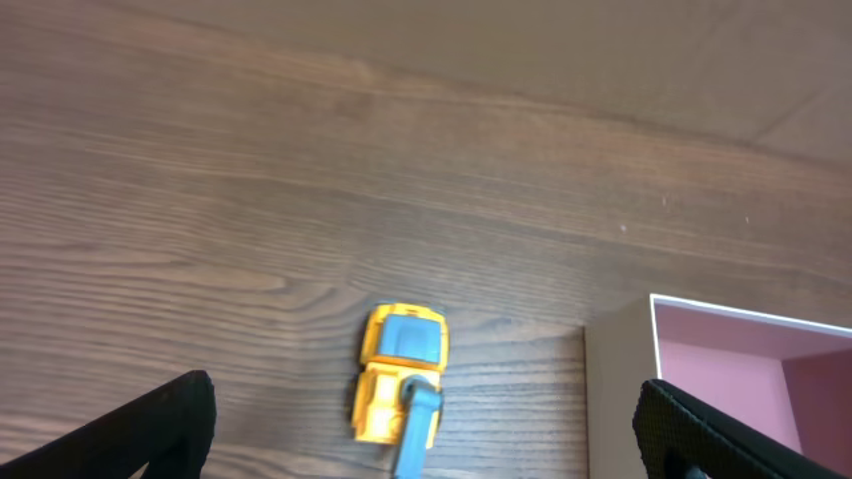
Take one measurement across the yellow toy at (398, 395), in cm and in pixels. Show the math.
Physical span: about 9.2 cm
Endpoints: (392, 444), (411, 305)
Span in pixels = sqrt((411 - 392)^2 + (444 - 305)^2) = 140 px
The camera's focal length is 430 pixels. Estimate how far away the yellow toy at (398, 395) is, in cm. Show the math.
Depth = focal length * physical span / span in pixels = 430 * 9.2 / 140 = 28.3 cm
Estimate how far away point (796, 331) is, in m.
0.312
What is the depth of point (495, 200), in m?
0.412
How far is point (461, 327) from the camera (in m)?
0.353
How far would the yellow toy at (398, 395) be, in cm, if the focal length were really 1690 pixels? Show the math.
Depth = focal length * physical span / span in pixels = 1690 * 9.2 / 140 = 111.1 cm
